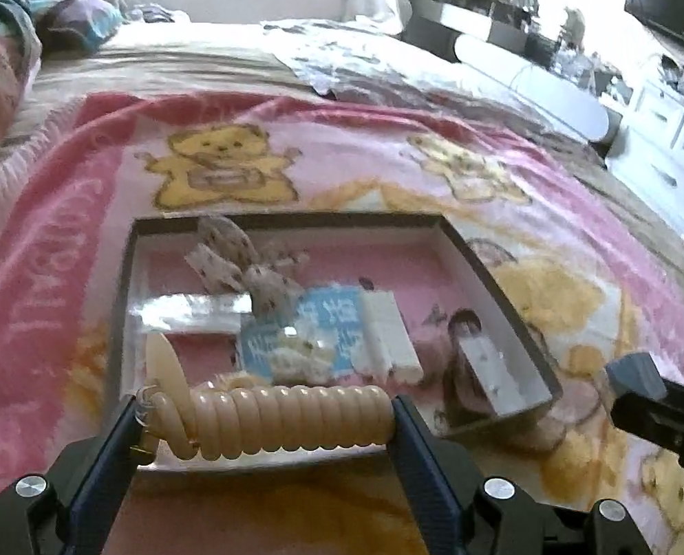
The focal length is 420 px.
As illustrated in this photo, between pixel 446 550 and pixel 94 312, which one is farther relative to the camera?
pixel 94 312

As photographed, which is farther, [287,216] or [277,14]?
[277,14]

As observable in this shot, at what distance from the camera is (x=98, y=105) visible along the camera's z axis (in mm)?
513

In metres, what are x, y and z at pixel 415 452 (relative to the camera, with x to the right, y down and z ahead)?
(0.019, 0.041, 0.093)

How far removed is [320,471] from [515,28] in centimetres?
256.3

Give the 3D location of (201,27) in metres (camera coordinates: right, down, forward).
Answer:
(-0.458, -0.906, 1.268)

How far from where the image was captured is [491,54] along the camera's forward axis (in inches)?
78.03

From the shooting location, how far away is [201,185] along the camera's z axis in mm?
442

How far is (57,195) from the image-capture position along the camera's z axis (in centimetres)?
37.9

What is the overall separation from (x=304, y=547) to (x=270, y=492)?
0.125 feet

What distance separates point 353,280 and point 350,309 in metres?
0.039

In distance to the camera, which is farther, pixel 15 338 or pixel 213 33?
pixel 213 33

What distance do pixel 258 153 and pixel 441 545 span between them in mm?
519

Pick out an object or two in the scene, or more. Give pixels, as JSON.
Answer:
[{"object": "beige spiral hair tie", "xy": [278, 422]}]

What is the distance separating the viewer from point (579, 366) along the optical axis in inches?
14.17

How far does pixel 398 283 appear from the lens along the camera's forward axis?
38.2cm

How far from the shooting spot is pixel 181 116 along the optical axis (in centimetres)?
55.9

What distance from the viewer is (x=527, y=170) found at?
713 mm
